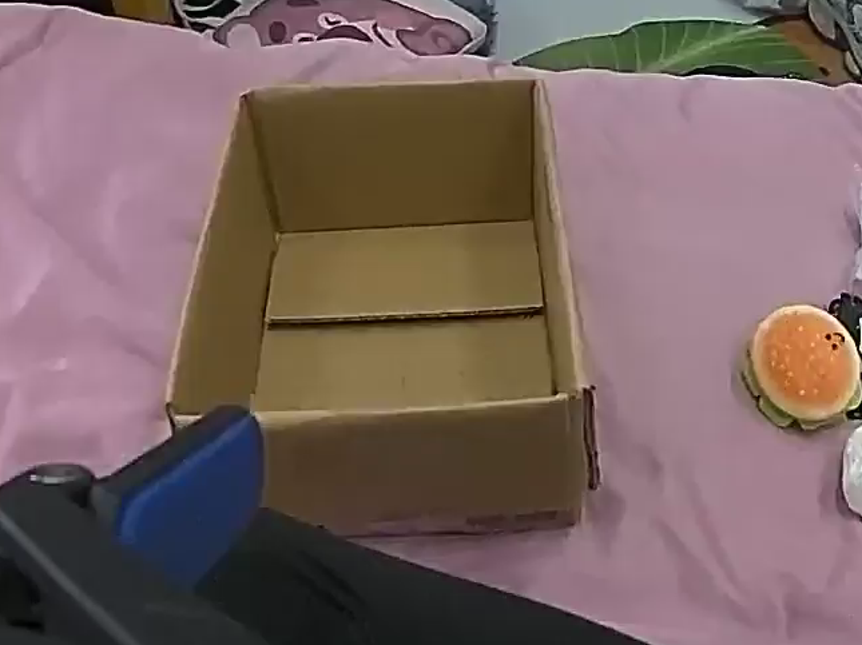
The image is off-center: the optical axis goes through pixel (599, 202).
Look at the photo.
Report the vector from the camera to the burger plush as three numbers in metres, with axes x right, y down, z forward.
0.101, 0.085, 0.438

